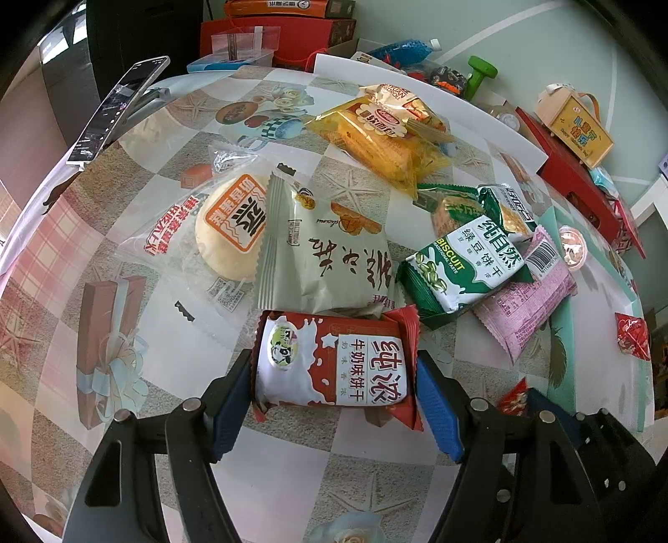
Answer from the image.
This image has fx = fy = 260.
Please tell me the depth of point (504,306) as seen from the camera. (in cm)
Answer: The camera is 13.7 cm from point (504,306).
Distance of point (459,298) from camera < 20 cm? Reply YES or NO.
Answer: YES
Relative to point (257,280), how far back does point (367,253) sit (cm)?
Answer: That's about 2.3 cm.
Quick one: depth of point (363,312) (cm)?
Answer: Around 12.5 cm.
